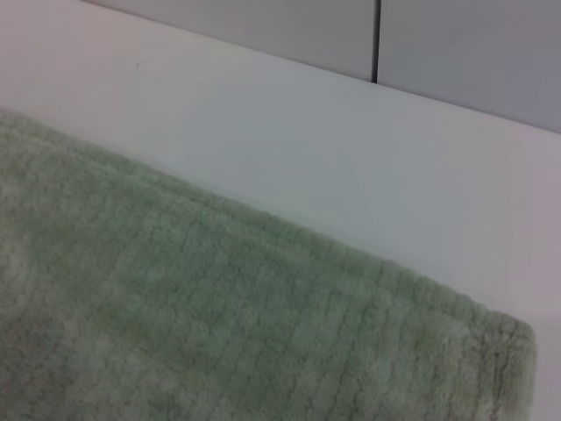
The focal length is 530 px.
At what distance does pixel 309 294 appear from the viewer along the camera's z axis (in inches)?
9.60

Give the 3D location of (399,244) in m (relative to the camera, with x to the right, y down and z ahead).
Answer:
(0.055, 0.016, 0.260)

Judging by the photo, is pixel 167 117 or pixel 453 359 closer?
pixel 453 359

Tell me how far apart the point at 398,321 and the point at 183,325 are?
96 millimetres

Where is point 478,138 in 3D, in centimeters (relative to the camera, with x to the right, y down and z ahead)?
(10.5, -4.0, 29.3)

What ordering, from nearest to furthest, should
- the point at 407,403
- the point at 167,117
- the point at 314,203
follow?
the point at 407,403, the point at 314,203, the point at 167,117

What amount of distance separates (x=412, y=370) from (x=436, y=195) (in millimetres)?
94

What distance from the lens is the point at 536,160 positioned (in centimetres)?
28.2

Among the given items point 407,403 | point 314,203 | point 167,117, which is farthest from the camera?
point 167,117

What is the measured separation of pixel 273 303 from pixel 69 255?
0.345 ft

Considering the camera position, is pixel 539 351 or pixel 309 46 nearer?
pixel 539 351

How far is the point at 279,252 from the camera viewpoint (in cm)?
25.5

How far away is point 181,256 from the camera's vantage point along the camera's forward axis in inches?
10.24

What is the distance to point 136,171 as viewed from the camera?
0.953 ft

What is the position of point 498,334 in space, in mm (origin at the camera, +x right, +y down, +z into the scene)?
(89, 52, 226)

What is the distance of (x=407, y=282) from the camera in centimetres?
24.1

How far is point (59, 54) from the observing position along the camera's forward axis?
0.363 m

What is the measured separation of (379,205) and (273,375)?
4.02 inches

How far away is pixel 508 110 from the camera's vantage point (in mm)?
295

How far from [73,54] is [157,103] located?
8.2cm

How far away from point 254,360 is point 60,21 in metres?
0.294

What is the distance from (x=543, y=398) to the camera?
216mm
